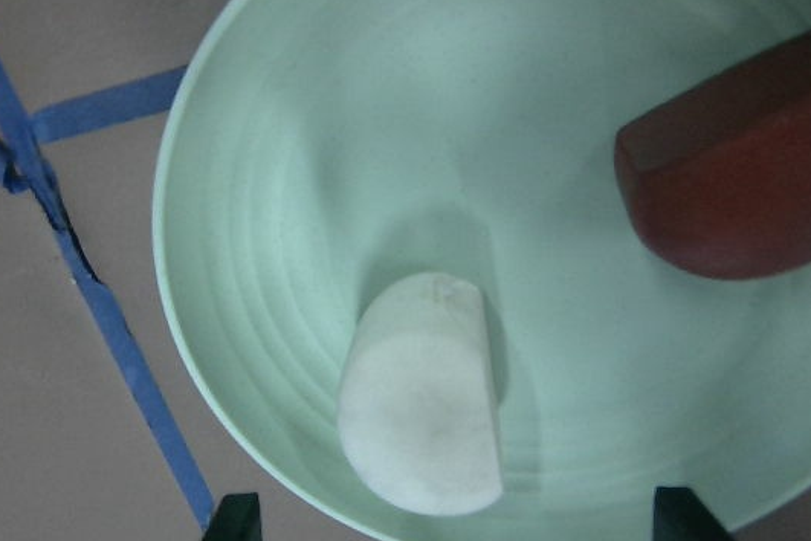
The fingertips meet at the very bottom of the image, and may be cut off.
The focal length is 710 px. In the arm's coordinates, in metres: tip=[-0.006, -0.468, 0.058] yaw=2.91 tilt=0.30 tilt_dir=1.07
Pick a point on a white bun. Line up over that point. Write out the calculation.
White bun: at (422, 395)
Going straight down, the gripper lands at: (454, 448)
Gap right in the picture ≈ -0.009 m
Gap up in the picture ≈ 0.015 m
Picture right, in the arm's axes = (cos(yaw), sin(yaw)) = (cos(2.91), sin(2.91)) = (-0.973, 0.230)
Picture up, in the arm's axes = (-sin(yaw), cos(yaw)) = (-0.230, -0.973)
Move = gap right * picture right + gap up * picture up = -0.009 * (-0.973, 0.230) + 0.015 * (-0.230, -0.973) = (0.005, -0.017) m
Target = tip + move = (-0.006, -0.468) + (0.005, -0.017) = (-0.001, -0.485) m
Distance to move = sqrt(0.005^2 + (-0.017)^2) = 0.018 m
Lined up to begin with (within 0.02 m)? 0.018 < 0.02, so yes
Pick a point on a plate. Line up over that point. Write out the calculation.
Plate: at (365, 77)
Going straight down, the gripper lands at: (454, 448)
Gap right in the picture ≈ -0.024 m
Gap up in the picture ≈ 0.089 m
Picture right, in the arm's axes = (cos(yaw), sin(yaw)) = (cos(2.91), sin(2.91)) = (-0.973, 0.230)
Picture up, in the arm's axes = (-sin(yaw), cos(yaw)) = (-0.230, -0.973)
Move = gap right * picture right + gap up * picture up = -0.024 * (-0.973, 0.230) + 0.089 * (-0.230, -0.973) = (0.003, -0.092) m
Target = tip + move = (-0.006, -0.468) + (0.003, -0.092) = (-0.003, -0.560) m
Distance to move = sqrt(0.003^2 + (-0.092)^2) = 0.092 m
Lined up to begin with (within 0.02 m)? 0.092 >= 0.02, so no
